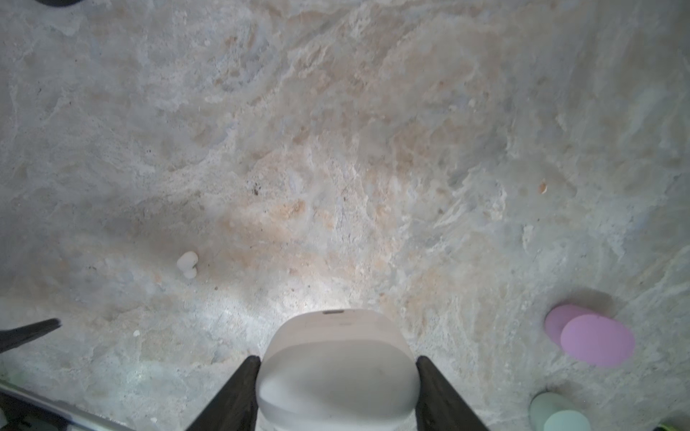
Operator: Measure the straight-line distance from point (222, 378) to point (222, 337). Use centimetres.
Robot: 4.9cm
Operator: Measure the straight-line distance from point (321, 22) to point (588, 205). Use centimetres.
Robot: 27.8cm
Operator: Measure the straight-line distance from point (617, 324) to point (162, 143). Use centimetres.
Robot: 44.4cm
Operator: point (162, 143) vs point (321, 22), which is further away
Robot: Point (162, 143)
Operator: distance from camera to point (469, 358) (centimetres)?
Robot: 24.8cm
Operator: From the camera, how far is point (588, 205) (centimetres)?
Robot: 21.3cm
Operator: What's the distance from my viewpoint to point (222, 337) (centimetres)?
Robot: 27.2cm
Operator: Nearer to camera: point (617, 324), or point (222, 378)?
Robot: Point (617, 324)
